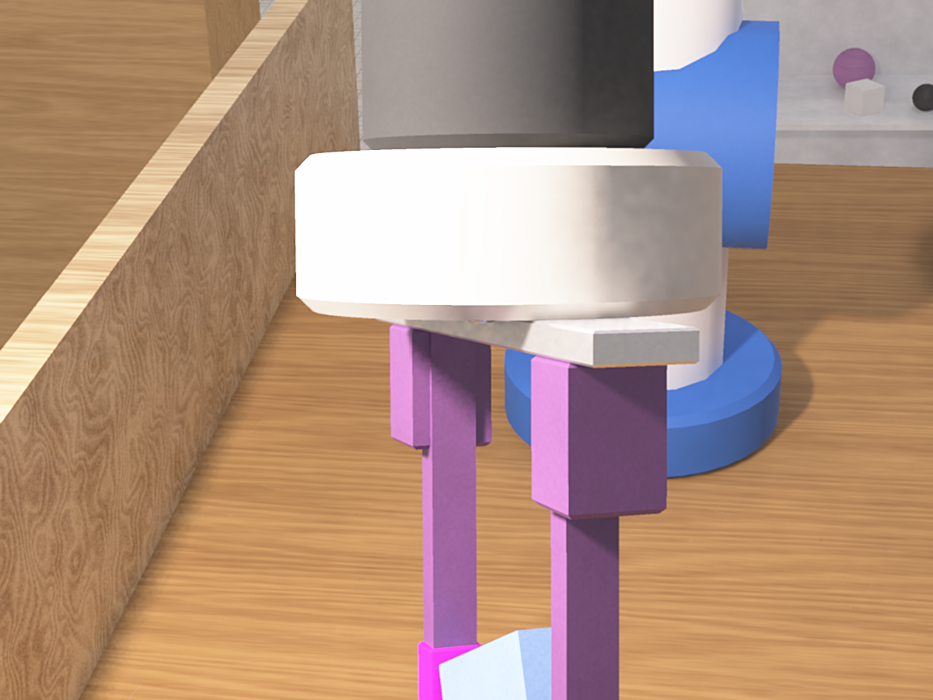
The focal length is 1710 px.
- What is the distance between the surface at (x=454, y=437) and the surface at (x=669, y=425), measured point to point (cm)? Return JSON.
- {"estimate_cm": 44.5}
- Give an estimate of the distance between the surface at (x=690, y=403) and the surface at (x=749, y=5). Report lengths in cm. Return JSON.
- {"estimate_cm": 205.2}
- Guess how far the surface at (x=669, y=425) is from the lens. Report lengths in cm. Return JSON.
- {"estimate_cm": 80.9}
- Report the depth value at the surface at (x=454, y=437). Report lengths in cm. Return JSON.
- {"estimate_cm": 37.5}
- Distance between the surface at (x=43, y=72) and the surface at (x=669, y=36) please
Report lengths in cm. Return JSON.
- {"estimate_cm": 131.5}
- Find the depth of the surface at (x=43, y=72). Report lengths in cm. Return JSON.
- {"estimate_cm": 193.2}
- Which sits closer to the camera, the surface at (x=669, y=36) or the surface at (x=749, y=5), in this frame? Return JSON.
- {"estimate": "surface at (x=669, y=36)"}
